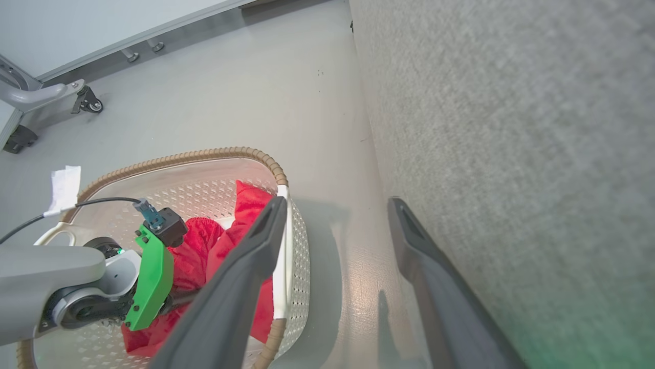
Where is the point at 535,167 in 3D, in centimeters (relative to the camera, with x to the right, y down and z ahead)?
(4.8, -0.4, 5.7)

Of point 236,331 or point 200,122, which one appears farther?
point 200,122

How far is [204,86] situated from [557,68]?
0.668 metres

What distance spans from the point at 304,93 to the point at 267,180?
10.48 inches

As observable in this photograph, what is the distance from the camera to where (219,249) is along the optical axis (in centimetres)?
26.0

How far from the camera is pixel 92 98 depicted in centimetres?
62.4

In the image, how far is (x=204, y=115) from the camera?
54.4 cm

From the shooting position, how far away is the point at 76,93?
0.598 meters

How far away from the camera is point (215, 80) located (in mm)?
586

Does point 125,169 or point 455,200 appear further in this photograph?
point 125,169

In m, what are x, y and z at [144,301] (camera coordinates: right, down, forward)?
(-0.169, 0.108, 0.225)

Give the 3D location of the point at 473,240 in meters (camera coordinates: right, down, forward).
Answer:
(0.046, 0.018, 0.078)

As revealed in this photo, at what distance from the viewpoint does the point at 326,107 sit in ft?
1.539

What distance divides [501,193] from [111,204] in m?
0.417

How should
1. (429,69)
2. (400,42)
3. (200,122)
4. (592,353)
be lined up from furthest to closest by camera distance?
1. (200,122)
2. (400,42)
3. (429,69)
4. (592,353)

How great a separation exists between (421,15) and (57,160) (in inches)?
35.33

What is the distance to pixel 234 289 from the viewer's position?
0.211 feet

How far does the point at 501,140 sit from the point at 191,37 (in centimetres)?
85.9

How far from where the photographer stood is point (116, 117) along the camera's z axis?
0.620 metres

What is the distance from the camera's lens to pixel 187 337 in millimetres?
53

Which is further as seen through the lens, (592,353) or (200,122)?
(200,122)

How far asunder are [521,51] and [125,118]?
794 mm

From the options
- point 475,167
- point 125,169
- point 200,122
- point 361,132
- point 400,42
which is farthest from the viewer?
point 200,122
